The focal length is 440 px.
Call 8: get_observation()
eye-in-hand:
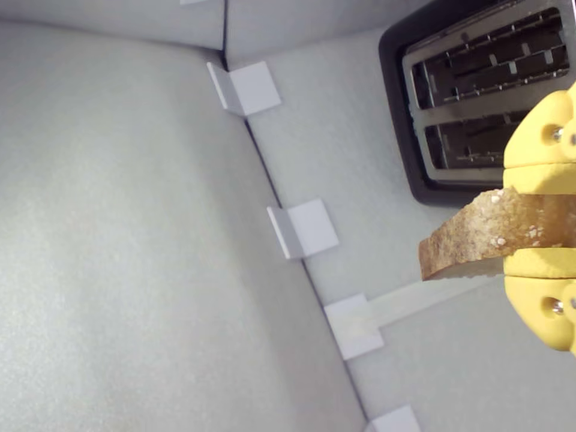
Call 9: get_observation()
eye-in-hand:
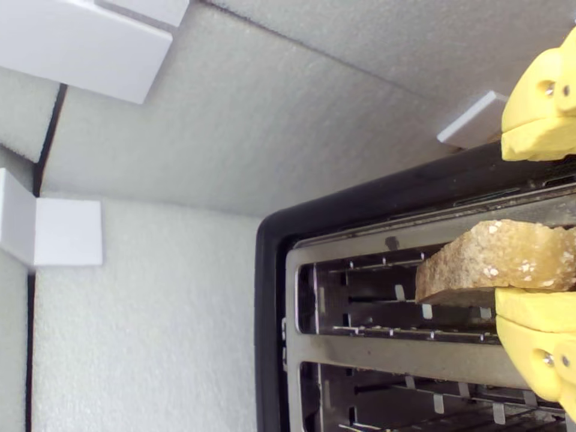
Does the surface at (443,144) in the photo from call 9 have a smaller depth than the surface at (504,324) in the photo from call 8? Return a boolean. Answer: True
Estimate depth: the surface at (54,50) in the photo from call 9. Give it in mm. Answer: 329 millimeters
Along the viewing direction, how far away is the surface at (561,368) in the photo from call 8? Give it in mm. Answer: 673 millimeters
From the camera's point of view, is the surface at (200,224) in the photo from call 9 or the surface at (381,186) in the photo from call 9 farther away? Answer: The surface at (200,224) in the photo from call 9
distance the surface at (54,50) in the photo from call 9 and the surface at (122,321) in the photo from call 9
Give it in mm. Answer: 243 millimeters
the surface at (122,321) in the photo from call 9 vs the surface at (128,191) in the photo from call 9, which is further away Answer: The surface at (128,191) in the photo from call 9
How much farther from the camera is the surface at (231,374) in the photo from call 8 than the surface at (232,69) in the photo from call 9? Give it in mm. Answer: 58 millimeters
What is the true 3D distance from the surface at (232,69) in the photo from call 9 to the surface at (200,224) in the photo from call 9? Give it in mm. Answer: 203 millimeters
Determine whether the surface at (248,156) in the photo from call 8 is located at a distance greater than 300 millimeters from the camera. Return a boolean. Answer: True
